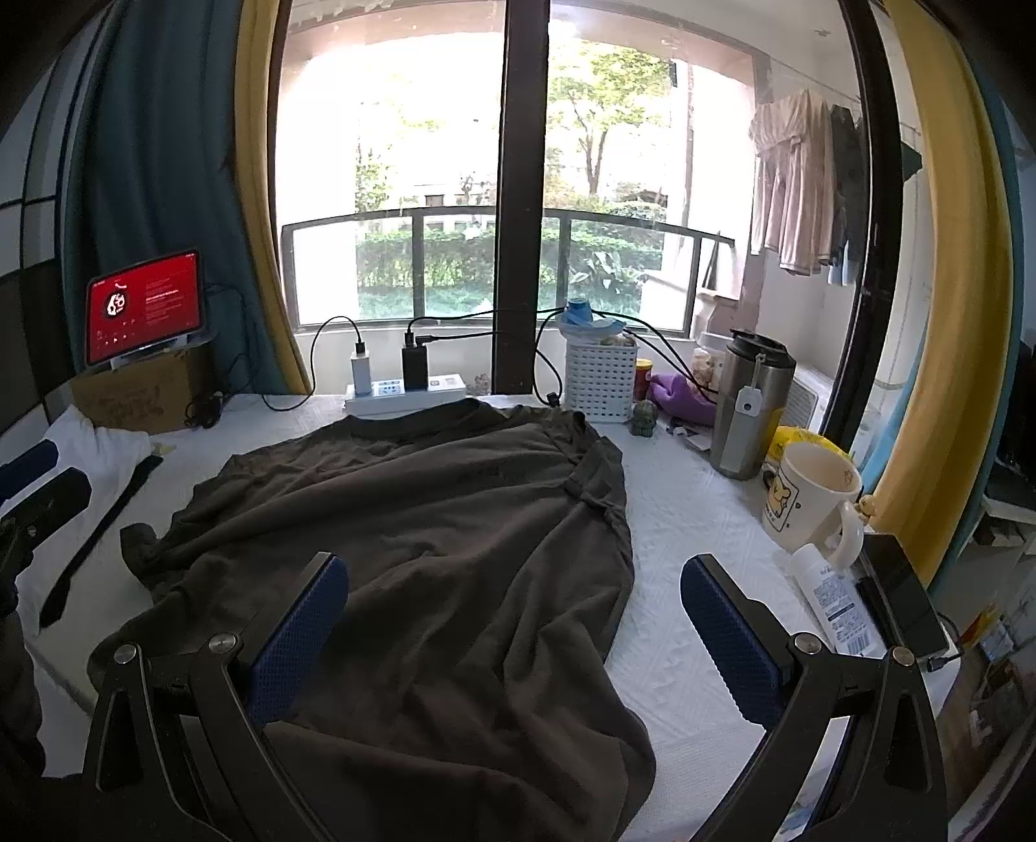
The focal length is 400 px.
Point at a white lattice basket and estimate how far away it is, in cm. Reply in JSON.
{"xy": [599, 372], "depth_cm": 52.5}
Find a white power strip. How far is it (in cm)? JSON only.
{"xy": [386, 399], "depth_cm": 57.2}
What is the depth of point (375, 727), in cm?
18.8
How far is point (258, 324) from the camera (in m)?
0.54
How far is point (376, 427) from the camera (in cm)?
51.0
